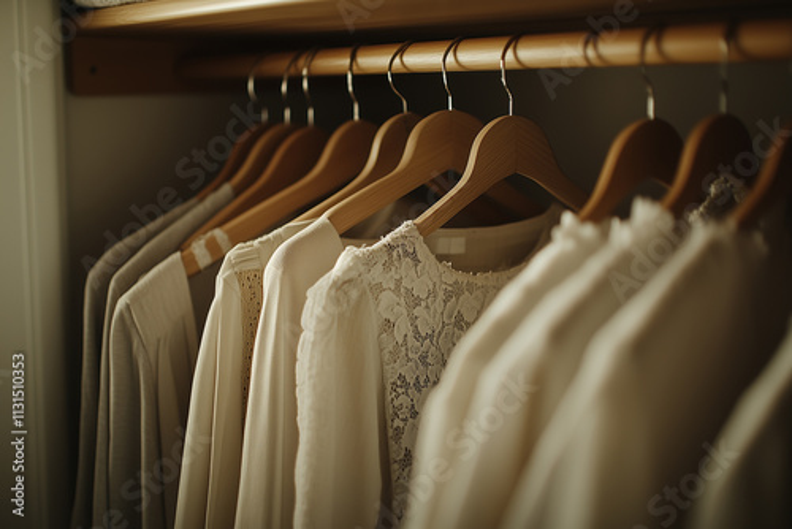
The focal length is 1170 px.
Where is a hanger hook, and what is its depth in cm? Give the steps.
Location: (645, 76)
Opposite edges: (647, 30), (650, 117)
Span in pixels = sqrt((650 - 647)**2 + (117 - 30)**2) = 87 px
Physical span ~ 7.9 cm
Depth = focal length * physical span / span in pixels = 1170 * 7.9 / 87 = 106.2 cm
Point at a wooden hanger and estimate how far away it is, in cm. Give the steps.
Location: (301, 192)
Opposite edges: (187, 274), (373, 124)
Span in pixels = sqrt((373 - 187)**2 + (274 - 124)**2) = 239 px
Physical span ~ 27.3 cm
Depth = focal length * physical span / span in pixels = 1170 * 27.3 / 239 = 133.6 cm
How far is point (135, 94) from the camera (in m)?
1.56
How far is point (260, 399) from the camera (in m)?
1.17
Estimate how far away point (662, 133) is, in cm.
106.3
